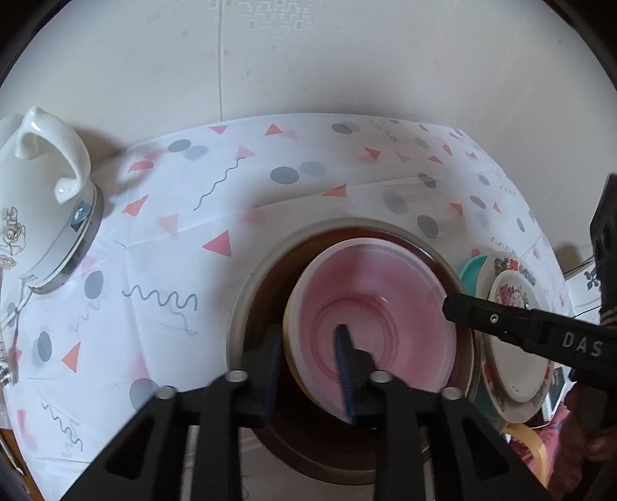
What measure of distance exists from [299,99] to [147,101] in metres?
0.23

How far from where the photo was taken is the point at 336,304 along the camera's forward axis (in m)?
0.17

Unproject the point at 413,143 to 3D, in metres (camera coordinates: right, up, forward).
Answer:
(0.185, 0.215, 0.340)

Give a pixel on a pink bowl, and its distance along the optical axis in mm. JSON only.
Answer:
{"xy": [378, 301], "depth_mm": 173}

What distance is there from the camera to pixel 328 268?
0.15 meters

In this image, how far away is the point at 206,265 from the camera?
18.6 centimetres

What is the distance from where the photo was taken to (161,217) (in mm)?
197

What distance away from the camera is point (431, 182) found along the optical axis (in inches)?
11.61

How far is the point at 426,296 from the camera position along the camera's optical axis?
15.2cm

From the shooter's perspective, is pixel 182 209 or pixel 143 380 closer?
pixel 143 380

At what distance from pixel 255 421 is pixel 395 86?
0.51 m

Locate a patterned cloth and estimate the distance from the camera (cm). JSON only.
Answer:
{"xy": [174, 270], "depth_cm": 17.8}

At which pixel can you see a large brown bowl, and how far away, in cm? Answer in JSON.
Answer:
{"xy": [270, 262], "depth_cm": 14.0}

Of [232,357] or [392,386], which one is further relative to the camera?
[232,357]

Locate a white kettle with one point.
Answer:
(42, 200)

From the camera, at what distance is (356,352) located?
92 mm

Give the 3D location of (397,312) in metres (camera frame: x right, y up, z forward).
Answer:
(0.068, -0.034, 0.168)

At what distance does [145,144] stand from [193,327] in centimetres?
27.0

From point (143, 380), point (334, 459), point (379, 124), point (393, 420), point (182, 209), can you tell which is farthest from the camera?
point (379, 124)

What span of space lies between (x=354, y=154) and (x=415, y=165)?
10.2 centimetres

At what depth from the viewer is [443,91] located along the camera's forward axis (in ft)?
1.16

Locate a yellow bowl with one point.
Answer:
(285, 324)
